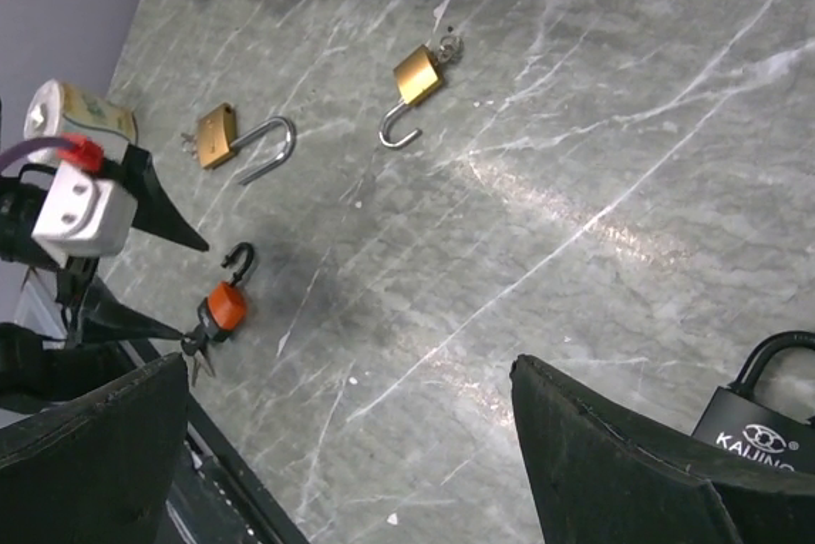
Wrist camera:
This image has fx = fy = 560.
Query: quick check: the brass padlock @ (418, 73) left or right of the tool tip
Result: right
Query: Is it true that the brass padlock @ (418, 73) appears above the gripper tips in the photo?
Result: yes
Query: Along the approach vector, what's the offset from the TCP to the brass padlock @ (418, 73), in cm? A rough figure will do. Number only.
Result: 32
